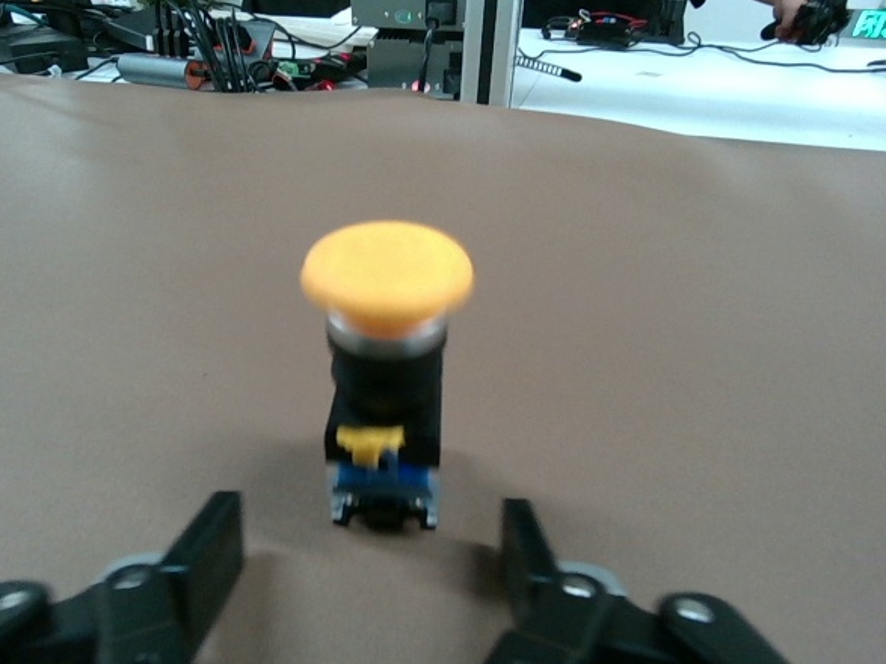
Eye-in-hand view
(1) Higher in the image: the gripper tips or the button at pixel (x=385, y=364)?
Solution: the button at pixel (x=385, y=364)
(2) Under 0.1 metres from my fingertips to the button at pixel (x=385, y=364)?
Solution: yes
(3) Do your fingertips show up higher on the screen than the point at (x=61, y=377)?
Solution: no
